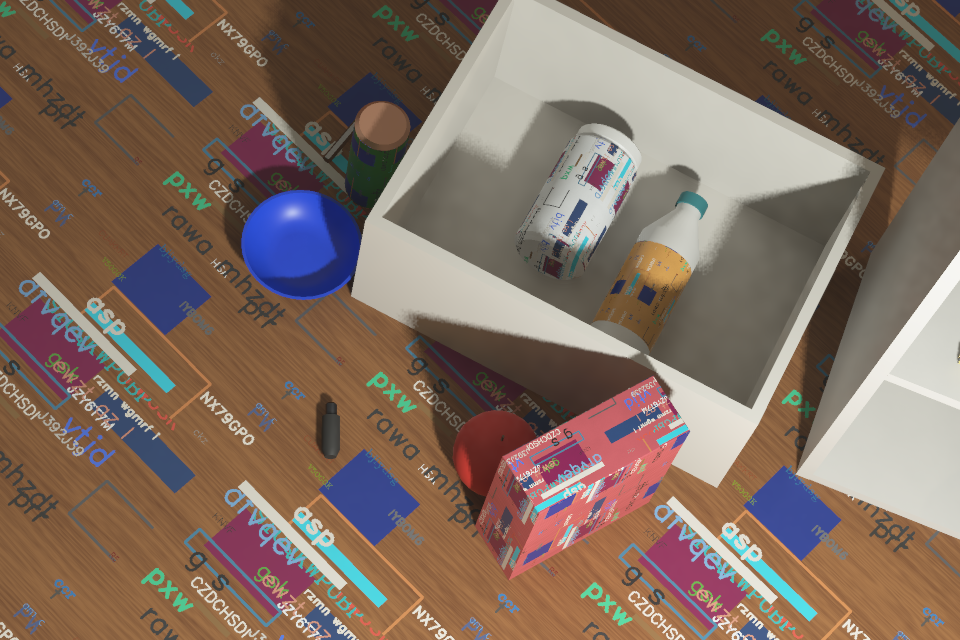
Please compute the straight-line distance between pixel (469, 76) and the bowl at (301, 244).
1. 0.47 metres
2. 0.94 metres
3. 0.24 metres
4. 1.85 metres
3
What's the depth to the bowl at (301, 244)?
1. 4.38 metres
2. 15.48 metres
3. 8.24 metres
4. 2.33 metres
4
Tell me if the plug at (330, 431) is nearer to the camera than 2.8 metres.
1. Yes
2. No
1
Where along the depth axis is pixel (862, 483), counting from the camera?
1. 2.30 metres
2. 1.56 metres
1
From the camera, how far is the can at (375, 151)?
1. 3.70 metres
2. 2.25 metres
2
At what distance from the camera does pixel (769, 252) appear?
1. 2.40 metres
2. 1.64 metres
1
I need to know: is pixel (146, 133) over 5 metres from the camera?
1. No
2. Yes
1
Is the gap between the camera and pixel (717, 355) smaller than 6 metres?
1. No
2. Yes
2
